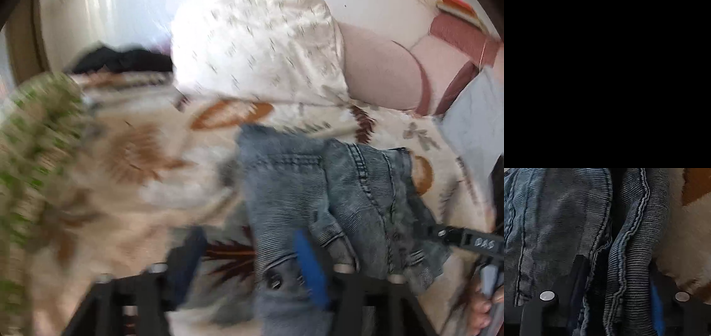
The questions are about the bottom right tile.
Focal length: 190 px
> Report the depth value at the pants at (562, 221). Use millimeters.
The camera is 126 mm from the pants at (562, 221).
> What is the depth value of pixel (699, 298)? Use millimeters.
I'd say 113 mm.
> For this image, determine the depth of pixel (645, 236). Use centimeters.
It's roughly 10.5 cm from the lens.
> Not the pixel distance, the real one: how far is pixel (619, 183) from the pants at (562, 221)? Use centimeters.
roughly 4.7 cm
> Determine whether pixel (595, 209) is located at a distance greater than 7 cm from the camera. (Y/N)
Y.
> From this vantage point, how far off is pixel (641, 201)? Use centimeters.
11.1 cm from the camera.
